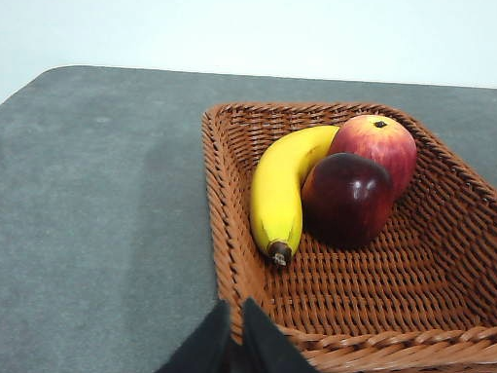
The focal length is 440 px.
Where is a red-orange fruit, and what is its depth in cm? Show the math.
Pixel: (375, 138)
Edge pixels: (345, 124), (412, 175)
Apparent size = sqrt((412 - 345)**2 + (175 - 124)**2) = 84 px
Actual size ~ 6.4 cm
Distance = focal length * actual size / apparent size = 440 * 6.4 / 84 = 33.5 cm
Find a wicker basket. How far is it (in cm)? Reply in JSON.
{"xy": [405, 348], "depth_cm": 19.0}
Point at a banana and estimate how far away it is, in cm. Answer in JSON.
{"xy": [279, 192], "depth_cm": 30.5}
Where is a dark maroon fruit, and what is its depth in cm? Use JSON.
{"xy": [349, 198], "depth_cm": 29.2}
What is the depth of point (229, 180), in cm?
30.6
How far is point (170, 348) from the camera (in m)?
0.249
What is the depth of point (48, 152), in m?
0.438
